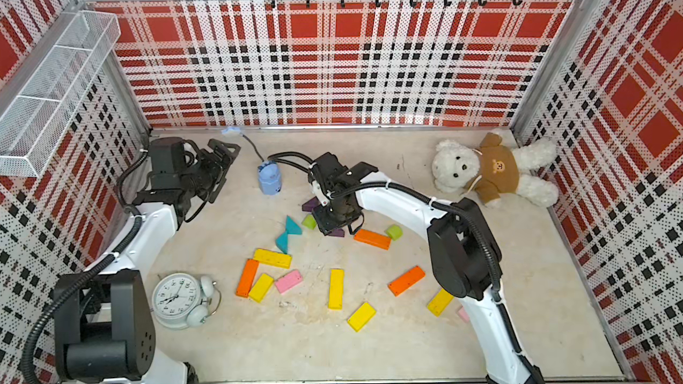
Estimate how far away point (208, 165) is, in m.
0.799
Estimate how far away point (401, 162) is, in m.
1.157
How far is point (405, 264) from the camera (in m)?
0.939
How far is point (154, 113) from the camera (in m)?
1.234
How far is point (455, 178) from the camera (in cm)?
104.4
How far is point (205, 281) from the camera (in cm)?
86.7
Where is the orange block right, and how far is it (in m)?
(401, 283), 0.908 m
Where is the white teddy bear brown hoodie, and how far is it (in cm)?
(458, 168), 103.0 cm
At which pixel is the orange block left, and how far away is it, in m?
(250, 270), 0.935 m
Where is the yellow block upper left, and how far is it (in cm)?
(279, 260), 94.2 cm
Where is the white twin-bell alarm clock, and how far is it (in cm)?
(183, 302), 84.7 cm
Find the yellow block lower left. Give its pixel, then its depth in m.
(264, 283), 0.909 m
